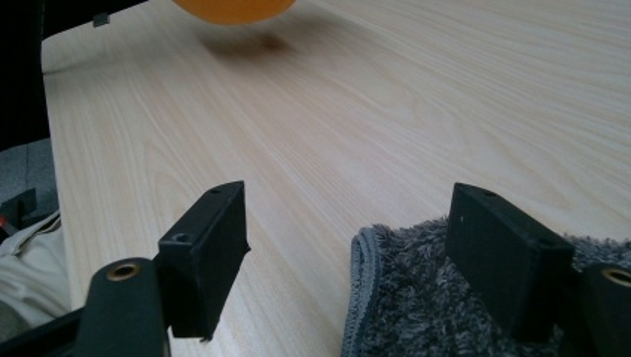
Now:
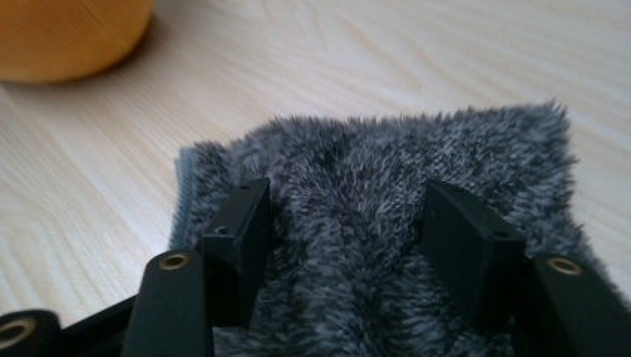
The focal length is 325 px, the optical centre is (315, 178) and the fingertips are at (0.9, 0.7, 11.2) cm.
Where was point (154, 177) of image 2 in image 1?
[313, 232]
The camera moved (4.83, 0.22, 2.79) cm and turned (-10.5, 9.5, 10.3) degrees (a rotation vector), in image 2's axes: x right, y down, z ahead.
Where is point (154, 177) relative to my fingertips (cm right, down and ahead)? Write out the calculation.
In image 1: (313, 232)
Lens distortion: small
Without the rotation = (313, 232) rotated by (10.5, -9.5, -10.3) degrees = (264, 177)
Disparity in x = 264 - 154 = 110 px
Pixels from centre = 264 - 315 = -51 px
Depth = (focal length * move right - pixels from centre * move ahead) / disparity = (325 * 4.83 - (-51) * 2.79) / 110 = (1569.75 - (-142.29)) / 110 = 1712.04 / 110 = 15.6 cm
Right of the camera = (x - centre x) * depth / focal length = (154 - 315) * 15.6 / 325 = -7.7 cm
Down from the camera = (y - centre y) * depth / focal length = (177 - 178) * 15.6 / 325 = 0.0 cm
Offset = (right, down, depth) - fingertips = (-7.7, 0.0, 15.6) - (0.9, 0.7, 11.2) = (-8.6, -0.7, 4.4) cm
Would closing now pinch that exact spot? no
